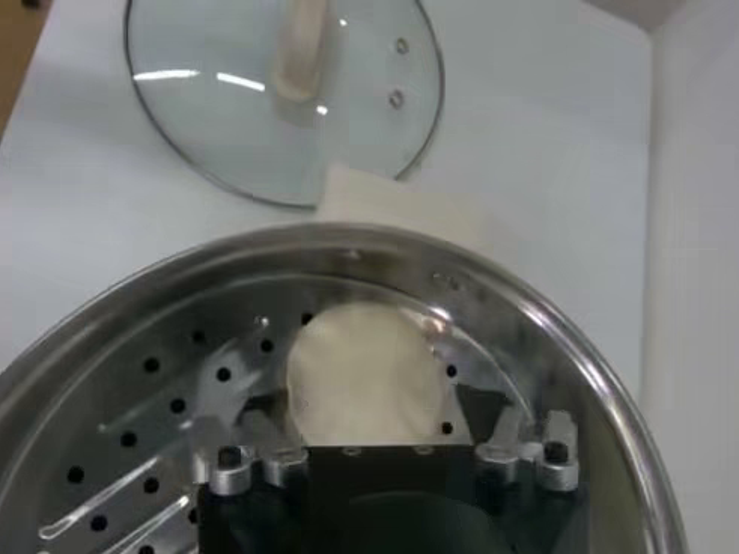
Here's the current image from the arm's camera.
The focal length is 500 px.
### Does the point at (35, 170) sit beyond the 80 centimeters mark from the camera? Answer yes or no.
no

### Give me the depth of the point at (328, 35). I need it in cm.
46

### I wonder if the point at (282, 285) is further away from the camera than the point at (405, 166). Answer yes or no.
no

